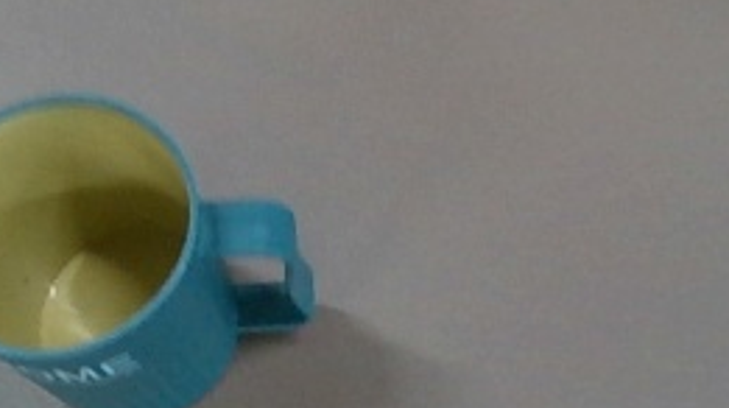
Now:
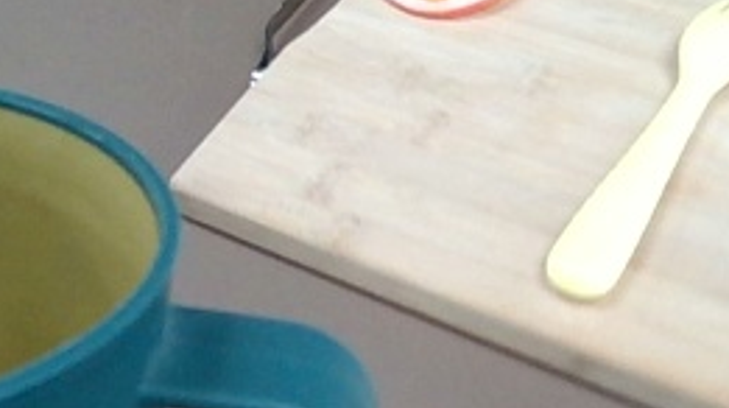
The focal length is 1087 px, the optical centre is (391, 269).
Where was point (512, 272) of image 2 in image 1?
out of view
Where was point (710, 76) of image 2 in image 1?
out of view
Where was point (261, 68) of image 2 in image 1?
out of view
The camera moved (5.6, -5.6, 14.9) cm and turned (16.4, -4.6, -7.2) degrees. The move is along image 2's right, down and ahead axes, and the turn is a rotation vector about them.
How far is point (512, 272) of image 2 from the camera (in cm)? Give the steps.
Same point in image 1: out of view, so can't triangulate
Estimated depth ≈ 34.3 cm
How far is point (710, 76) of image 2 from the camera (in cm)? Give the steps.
Same point in image 1: out of view, so can't triangulate
Estimated depth ≈ 38.3 cm
